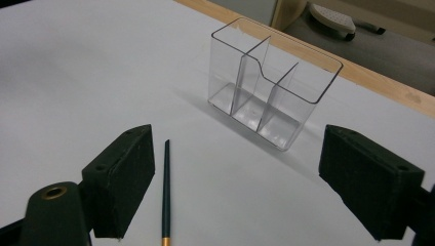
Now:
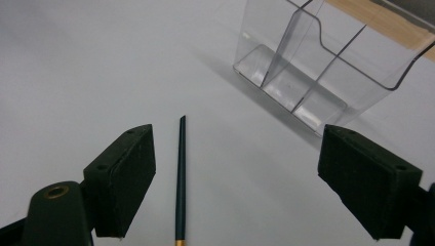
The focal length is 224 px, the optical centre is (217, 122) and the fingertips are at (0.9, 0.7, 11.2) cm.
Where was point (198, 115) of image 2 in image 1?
[180, 139]
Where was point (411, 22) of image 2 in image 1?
[328, 56]
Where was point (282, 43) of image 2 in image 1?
[239, 79]
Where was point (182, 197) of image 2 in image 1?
[167, 202]
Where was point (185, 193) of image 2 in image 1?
[169, 200]
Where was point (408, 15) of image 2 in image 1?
[325, 52]
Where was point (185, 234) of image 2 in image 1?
[170, 233]
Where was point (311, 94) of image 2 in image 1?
[271, 117]
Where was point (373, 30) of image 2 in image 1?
[306, 64]
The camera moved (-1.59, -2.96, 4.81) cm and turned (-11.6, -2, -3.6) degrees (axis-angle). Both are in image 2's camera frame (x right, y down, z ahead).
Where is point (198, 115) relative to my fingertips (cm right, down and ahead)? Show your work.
Match in image 1: (180, 139)
Lens distortion: small
With the camera's turn undone = (180, 139) rotated by (11.6, 2, 3.6) degrees = (188, 91)
Parallax in y = 91 - 115 = -24 px
Pixels from centre = 91 - 122 = -31 px
Depth = (focal length × move down - pixels from centre × move ahead) / parallax = (224 × (-2.96) - (-31) × 4.81) / (-24) = (-663.04 - (-149.11)) / (-24) = -513.93 / (-24) = 21.4 cm
Right of the camera = (x - centre x) × depth / focal length = (198 - 217) × 21.4 / 224 = -1.8 cm
Down from the camera = (y - centre y) × depth / focal length = (115 - 122) × 21.4 / 224 = -0.7 cm
Offset = (right, down, depth) - fingertips = (-1.8, -0.7, 21.4) - (0.9, 0.7, 11.2) = (-2.7, -1.4, 10.2) cm
Would the fingertips close on that exact spot? no
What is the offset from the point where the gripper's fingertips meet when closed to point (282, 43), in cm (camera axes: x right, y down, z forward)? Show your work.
Match in image 1: (239, 79)
Lens distortion: small
With the camera's turn undone = (239, 79) rotated by (11.6, 2, 3.6) degrees = (253, 31)
Parallax in x = 253 - 282 = -29 px
Pixels from centre = 253 - 217 = 36 px
Depth = (focal length × move right - pixels from centre × move ahead) / parallax = (224 × (-1.59) - 36 × 4.81) / (-29) = (-356.16 - 173.16) / (-29) = -529.32 / (-29) = 18.3 cm
Right of the camera = (x - centre x) × depth / focal length = (282 - 217) × 18.3 / 224 = 5.3 cm
Down from the camera = (y - centre y) × depth / focal length = (43 - 122) × 18.3 / 224 = -6.5 cm
Offset = (right, down, depth) - fingertips = (5.3, -6.5, 18.3) - (0.9, 0.7, 11.2) = (4.4, -7.2, 7.1) cm
Would the fingertips close on that exact spot? no
